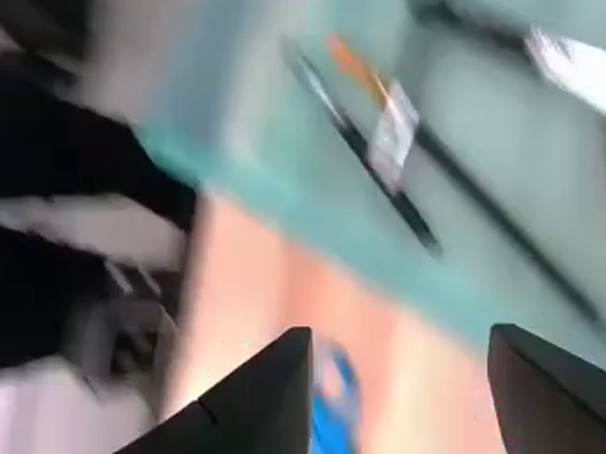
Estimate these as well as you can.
<question>So is the tray located at 255,55 left of the fingers, or right of them?</question>
<answer>Left</answer>
<question>How much more forward travel do the fingers need to be level with the tray located at 255,55?</question>
<answer>21.9 centimetres</answer>
